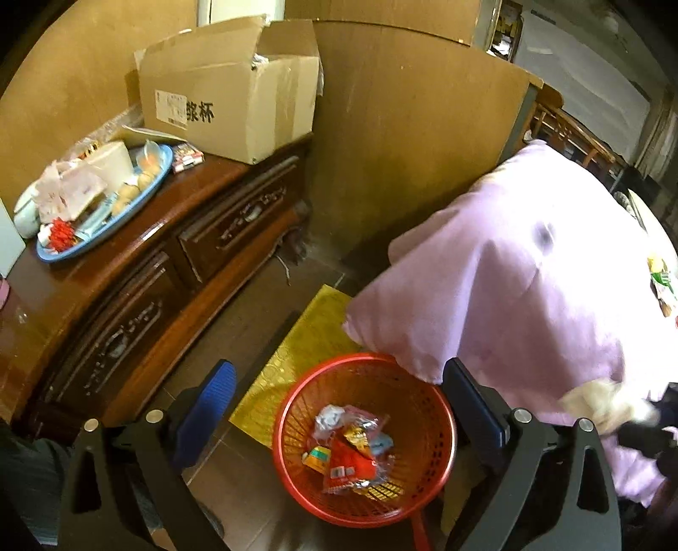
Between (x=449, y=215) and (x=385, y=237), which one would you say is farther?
(x=385, y=237)

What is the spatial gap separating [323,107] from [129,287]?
0.529 meters

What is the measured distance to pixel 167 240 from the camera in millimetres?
318

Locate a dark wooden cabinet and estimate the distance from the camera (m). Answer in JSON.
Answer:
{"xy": [127, 297], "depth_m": 0.278}

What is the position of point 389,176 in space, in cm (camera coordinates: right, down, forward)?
(11.3, -25.6, 55.1)

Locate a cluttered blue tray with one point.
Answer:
(64,254)

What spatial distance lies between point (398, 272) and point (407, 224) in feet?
1.233

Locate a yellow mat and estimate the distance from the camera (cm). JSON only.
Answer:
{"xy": [297, 352], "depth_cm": 48.8}

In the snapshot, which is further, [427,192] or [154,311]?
[427,192]

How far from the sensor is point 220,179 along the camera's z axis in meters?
0.361

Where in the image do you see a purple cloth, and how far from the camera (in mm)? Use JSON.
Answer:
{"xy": [509, 297], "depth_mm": 207}

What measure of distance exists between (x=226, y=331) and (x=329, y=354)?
1.108 ft

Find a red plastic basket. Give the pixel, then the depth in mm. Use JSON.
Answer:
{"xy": [297, 407], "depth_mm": 289}

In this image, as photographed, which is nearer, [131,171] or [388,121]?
[131,171]

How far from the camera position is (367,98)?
1.423 feet

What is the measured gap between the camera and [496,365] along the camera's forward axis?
236 mm

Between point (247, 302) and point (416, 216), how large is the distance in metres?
0.514

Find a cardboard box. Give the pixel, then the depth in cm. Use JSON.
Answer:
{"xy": [237, 106], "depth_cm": 30.3}

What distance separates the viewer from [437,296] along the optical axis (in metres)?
0.243

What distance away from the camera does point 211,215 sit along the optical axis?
381 mm

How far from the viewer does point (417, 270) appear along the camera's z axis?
26.4 centimetres

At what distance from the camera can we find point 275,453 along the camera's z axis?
223 mm

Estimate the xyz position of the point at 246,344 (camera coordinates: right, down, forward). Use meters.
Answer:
(-0.249, 0.149, 0.650)
